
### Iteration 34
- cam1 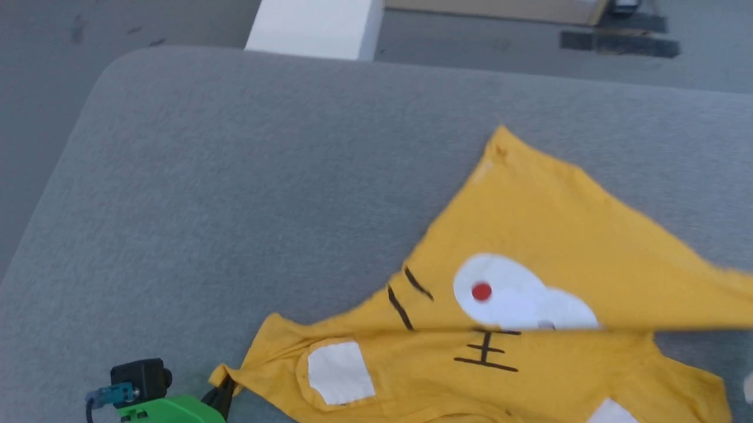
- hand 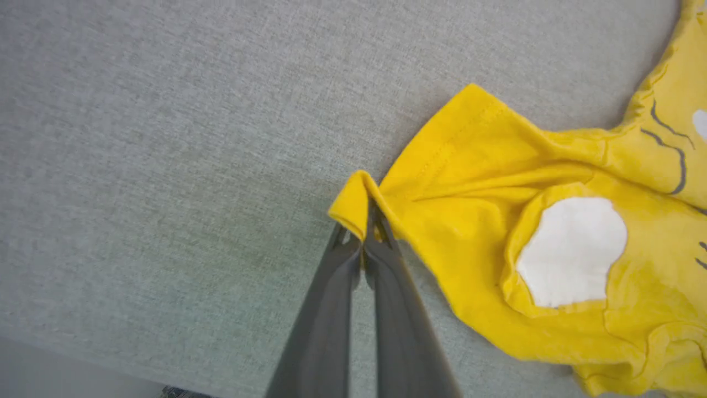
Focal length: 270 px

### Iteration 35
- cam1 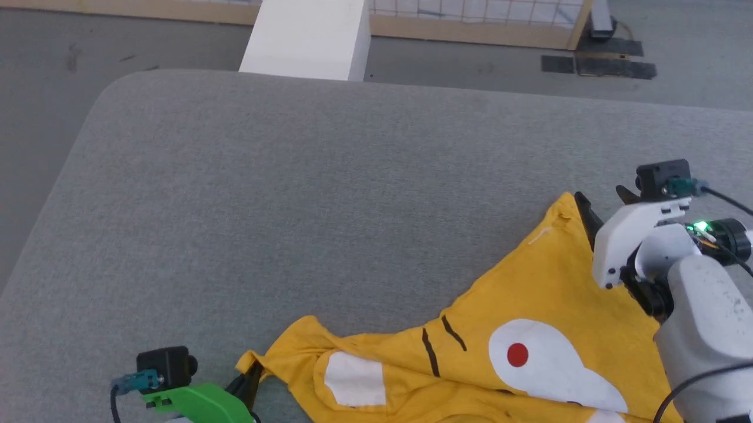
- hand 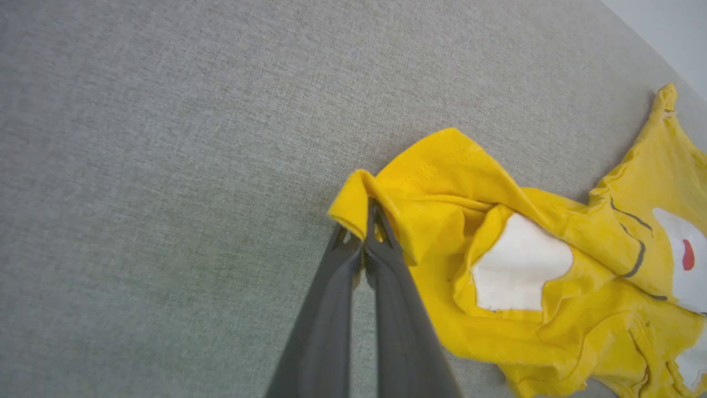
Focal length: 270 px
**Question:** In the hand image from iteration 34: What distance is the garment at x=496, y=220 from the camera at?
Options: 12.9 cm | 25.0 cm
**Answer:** 12.9 cm

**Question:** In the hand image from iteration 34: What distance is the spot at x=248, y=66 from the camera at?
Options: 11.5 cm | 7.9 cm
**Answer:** 11.5 cm

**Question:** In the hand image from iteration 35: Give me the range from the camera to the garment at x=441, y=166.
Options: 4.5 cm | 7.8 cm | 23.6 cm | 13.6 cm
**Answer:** 13.6 cm

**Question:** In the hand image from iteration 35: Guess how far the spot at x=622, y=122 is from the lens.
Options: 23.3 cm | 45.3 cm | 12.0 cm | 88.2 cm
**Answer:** 23.3 cm

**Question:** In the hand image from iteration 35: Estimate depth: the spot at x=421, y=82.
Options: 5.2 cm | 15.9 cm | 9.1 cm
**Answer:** 15.9 cm

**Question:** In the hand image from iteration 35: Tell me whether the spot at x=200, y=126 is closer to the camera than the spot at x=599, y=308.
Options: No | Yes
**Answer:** Yes

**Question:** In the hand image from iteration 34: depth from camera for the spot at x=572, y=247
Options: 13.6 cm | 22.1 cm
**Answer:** 13.6 cm

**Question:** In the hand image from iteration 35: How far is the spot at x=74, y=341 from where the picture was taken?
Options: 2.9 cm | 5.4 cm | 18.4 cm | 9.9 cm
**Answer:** 9.9 cm

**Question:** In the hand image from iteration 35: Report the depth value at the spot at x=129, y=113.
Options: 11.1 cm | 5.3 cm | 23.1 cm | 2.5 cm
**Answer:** 11.1 cm

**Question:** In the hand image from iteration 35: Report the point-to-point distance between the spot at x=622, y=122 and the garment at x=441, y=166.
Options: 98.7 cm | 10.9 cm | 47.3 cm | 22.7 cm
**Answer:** 22.7 cm

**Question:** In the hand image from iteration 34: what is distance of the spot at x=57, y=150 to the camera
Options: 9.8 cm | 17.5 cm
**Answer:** 9.8 cm

